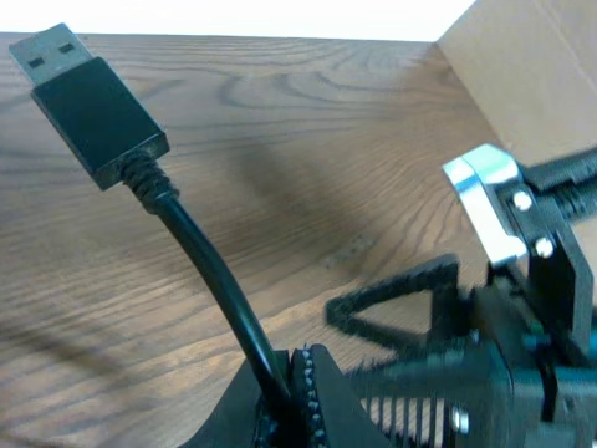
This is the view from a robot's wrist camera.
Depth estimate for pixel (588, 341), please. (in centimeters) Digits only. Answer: 14.7
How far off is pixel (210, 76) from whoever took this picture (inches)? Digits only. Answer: 18.0
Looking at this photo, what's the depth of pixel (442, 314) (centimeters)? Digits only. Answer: 22.5
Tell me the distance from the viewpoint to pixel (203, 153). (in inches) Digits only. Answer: 16.0
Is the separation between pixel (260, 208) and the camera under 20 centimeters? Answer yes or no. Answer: no
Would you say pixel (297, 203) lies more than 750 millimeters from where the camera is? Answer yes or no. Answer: no
